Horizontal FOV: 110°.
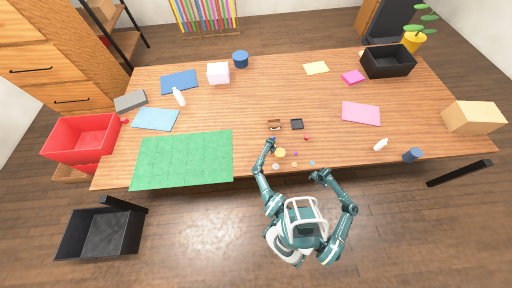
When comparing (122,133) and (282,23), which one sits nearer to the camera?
(122,133)

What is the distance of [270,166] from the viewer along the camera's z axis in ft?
5.88

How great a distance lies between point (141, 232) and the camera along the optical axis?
7.423 feet

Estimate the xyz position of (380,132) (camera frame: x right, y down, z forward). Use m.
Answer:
(1.317, -0.122, 1.928)

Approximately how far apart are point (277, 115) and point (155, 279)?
2.30m

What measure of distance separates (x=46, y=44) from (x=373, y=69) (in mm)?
3537

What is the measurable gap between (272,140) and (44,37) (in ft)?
7.84

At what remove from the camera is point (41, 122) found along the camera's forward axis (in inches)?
127.80

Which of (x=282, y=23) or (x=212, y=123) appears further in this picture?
(x=282, y=23)

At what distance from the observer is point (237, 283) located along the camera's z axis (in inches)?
78.15

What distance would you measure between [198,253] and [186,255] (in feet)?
0.46

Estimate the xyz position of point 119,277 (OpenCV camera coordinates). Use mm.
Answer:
(-1542, 1508, 2059)

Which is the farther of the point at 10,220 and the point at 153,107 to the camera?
the point at 10,220

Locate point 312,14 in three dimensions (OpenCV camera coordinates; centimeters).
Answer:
(143.3, -328.4, 462.2)

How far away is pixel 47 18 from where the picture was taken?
1743mm

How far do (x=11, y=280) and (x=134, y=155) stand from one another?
210.6 cm

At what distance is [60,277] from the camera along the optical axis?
208.4cm

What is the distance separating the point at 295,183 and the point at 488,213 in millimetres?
2320

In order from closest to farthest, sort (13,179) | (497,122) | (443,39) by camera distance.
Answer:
(497,122), (13,179), (443,39)

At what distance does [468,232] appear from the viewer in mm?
2125

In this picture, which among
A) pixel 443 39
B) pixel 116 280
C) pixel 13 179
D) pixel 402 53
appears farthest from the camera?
pixel 443 39

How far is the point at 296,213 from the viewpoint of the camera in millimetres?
941

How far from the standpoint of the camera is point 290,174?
2567 millimetres
